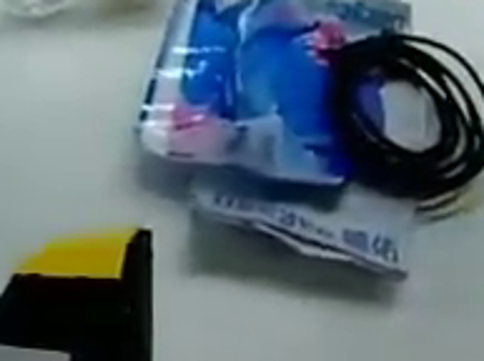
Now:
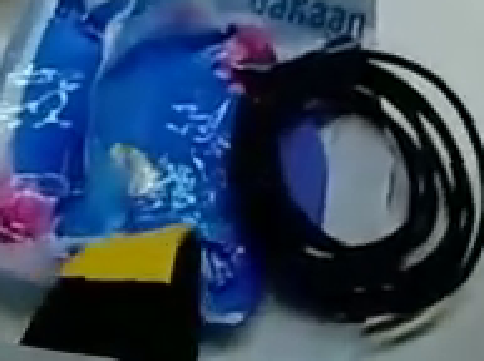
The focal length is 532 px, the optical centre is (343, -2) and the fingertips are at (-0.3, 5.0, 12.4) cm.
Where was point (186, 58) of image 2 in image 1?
[288, 42]
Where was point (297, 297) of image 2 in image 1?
[372, 181]
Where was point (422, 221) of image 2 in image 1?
[450, 141]
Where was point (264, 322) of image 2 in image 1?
[352, 194]
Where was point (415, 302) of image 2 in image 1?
[448, 184]
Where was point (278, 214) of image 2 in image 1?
[357, 132]
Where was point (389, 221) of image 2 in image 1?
[428, 141]
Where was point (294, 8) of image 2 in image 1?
[355, 13]
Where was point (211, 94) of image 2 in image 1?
[307, 64]
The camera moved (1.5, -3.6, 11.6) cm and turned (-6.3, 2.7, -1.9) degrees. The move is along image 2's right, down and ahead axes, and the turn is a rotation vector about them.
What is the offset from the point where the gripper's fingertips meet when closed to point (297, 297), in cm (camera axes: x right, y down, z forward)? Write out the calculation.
In image 1: (372, 181)
Lens distortion: too large to triangulate
Depth ≈ 16.2 cm
Right of the camera ≈ -1.6 cm
Down from the camera ≈ 10.3 cm
From the fingertips = (right, down, depth) - fingertips = (-1.6, 10.3, 16.2) - (-0.3, 5.0, 12.4) = (-1.3, 5.3, 3.8) cm
Between the fingers? no
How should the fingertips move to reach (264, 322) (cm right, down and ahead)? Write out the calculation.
In image 1: (352, 194)
Lens distortion: too large to triangulate
Depth ≈ 15.3 cm
Right of the camera ≈ -2.7 cm
Down from the camera ≈ 10.9 cm
From the fingertips = (right, down, depth) - fingertips = (-2.7, 10.9, 15.3) - (-0.3, 5.0, 12.4) = (-2.4, 5.9, 2.9) cm
Between the fingers? no
